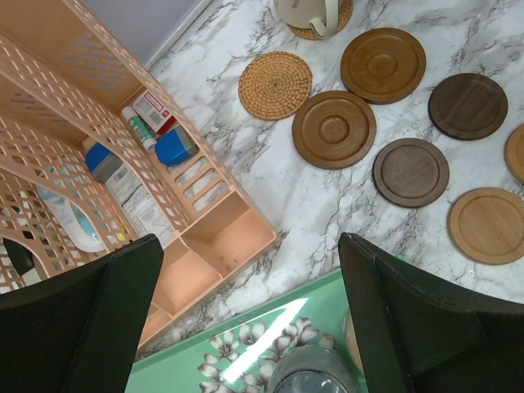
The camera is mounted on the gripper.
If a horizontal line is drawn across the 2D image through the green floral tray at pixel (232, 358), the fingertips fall above it.
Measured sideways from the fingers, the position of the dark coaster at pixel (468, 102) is 26.5 centimeters right.
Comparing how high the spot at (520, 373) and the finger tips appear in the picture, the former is lower.
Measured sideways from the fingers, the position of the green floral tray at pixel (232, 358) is 3.4 centimeters left.
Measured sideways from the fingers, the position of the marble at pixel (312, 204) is 7.1 centimeters right.
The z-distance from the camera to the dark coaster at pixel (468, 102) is 39.8 centimeters.
